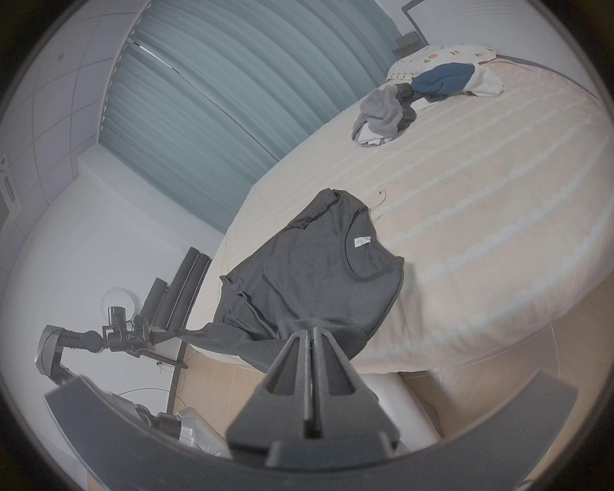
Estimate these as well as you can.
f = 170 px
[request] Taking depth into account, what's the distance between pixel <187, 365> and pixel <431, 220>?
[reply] That's roughly 2.767 metres.
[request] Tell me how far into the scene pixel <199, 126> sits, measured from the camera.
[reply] The depth is 1.293 metres.
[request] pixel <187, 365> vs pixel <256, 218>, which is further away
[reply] That's pixel <187, 365>.
